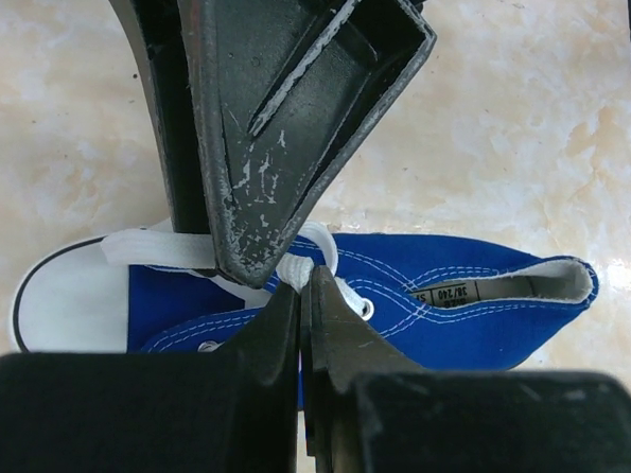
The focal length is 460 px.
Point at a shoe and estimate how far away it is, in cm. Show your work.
Location: (461, 298)
Edges: (23, 280), (589, 306)
Apparent size = √((589 - 23)² + (306 - 280)²) = 567 px
Real size ≈ 23.8 cm
Depth = focal length · real size / apparent size = 460 · 23.8 / 567 = 19.3 cm
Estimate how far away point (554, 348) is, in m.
0.26
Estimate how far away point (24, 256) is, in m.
0.24
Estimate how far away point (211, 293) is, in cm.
20.1
